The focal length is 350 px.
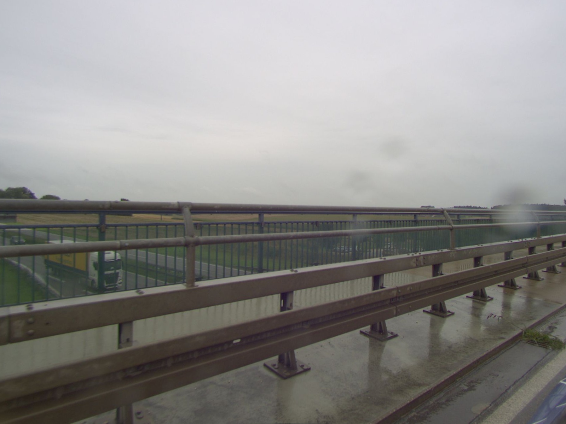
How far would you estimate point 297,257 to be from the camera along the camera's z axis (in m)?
6.45

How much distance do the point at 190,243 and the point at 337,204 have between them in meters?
2.56

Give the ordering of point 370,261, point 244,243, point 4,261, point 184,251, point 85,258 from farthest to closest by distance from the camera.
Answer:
point 370,261
point 244,243
point 184,251
point 85,258
point 4,261

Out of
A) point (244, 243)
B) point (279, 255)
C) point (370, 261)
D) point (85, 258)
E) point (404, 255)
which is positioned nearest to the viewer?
point (85, 258)

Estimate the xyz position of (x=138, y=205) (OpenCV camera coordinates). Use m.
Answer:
(-0.97, -0.04, 2.40)

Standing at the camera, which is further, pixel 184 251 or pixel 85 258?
pixel 184 251

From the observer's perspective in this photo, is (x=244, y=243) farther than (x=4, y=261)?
Yes

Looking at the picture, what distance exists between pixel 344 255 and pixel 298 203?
13.9ft

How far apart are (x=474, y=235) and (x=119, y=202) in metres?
11.6

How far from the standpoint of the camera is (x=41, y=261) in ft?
13.6

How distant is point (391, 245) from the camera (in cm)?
832

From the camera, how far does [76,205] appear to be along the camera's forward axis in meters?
2.17

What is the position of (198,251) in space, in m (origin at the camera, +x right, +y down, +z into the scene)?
(-1.25, 0.56, 5.28)

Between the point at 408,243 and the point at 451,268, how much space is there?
1.29 meters

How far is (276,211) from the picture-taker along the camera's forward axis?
6.16 meters

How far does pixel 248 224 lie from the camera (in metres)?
5.83

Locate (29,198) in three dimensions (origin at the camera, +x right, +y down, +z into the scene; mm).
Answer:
(-1451, -75, 2037)

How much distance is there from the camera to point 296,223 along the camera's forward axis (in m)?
6.51

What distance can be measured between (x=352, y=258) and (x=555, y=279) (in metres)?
4.02

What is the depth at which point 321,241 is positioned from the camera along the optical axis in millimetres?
6871

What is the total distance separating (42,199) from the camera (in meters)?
2.06

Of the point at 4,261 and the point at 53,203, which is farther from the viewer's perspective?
the point at 4,261

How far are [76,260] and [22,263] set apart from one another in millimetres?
524
